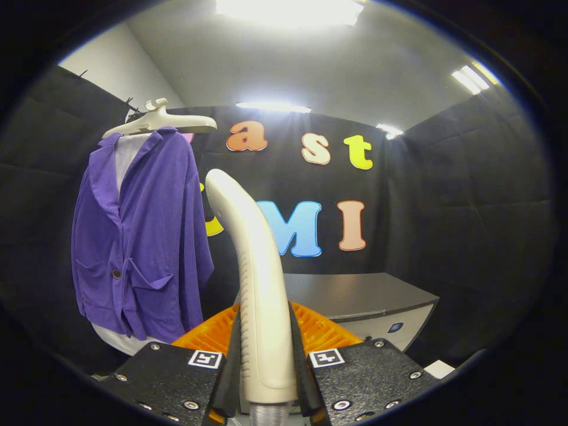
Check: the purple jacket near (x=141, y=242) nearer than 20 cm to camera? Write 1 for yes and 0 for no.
0
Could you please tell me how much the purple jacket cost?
I'm sorry, but the photo doesn't show what the jacket cost.
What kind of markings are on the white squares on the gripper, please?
Black-and-white square marker patterns.
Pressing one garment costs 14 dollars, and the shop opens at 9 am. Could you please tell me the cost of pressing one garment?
14 dollars.
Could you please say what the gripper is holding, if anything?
It appears to be holding a long, curved, cream-coloured object.
